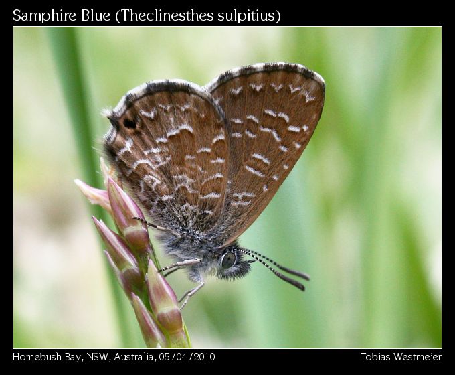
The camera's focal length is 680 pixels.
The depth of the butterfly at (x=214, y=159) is 4.2 cm.
